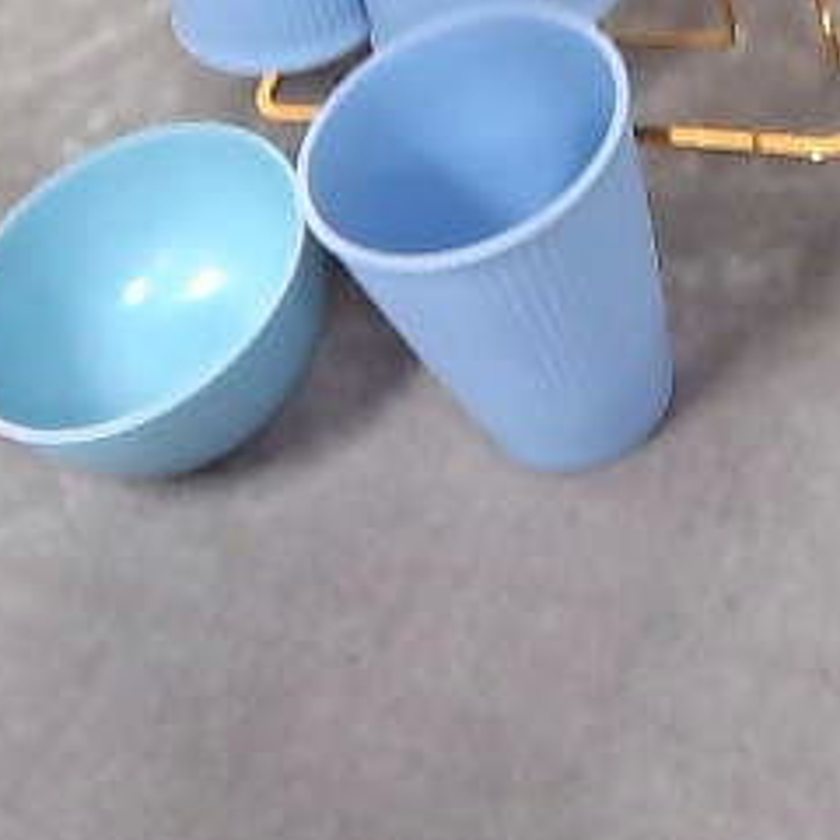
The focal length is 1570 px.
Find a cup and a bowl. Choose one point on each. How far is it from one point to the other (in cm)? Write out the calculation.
Cup: pixel (467, 173), depth ≈ 42.2 cm
Bowl: pixel (141, 309), depth ≈ 51.7 cm
Gap in the image plane ≈ 10.5 cm
Depth gap = 51.7 - 42.2 = 9.5 cm
Total distance = √(gap in the image plane² + depth gap²) = √(10.5² + 9.5²) = 14.2 cm
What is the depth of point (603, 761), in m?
0.384
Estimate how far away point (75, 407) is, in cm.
49.7
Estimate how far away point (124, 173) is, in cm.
50.7
